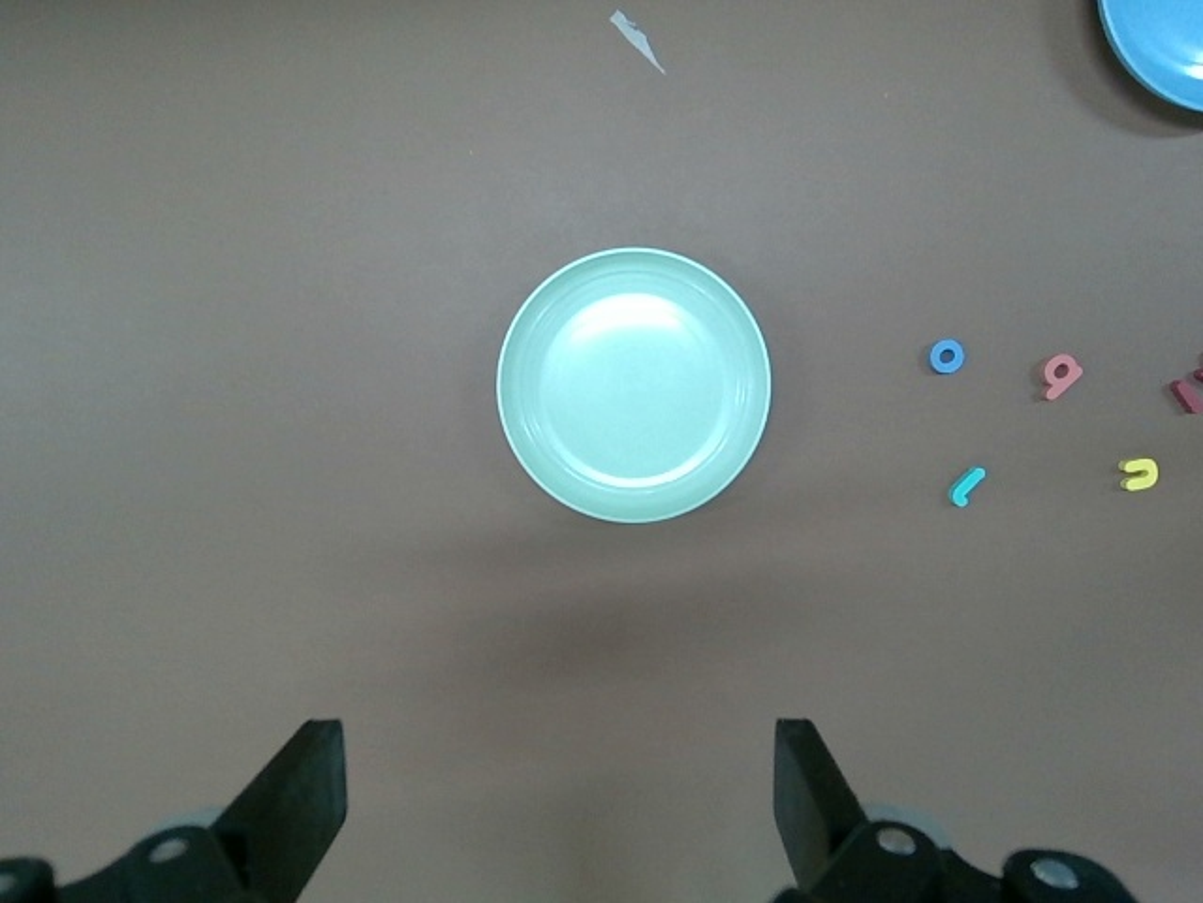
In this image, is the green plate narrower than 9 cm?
No
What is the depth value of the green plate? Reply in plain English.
54.6 cm from the camera.
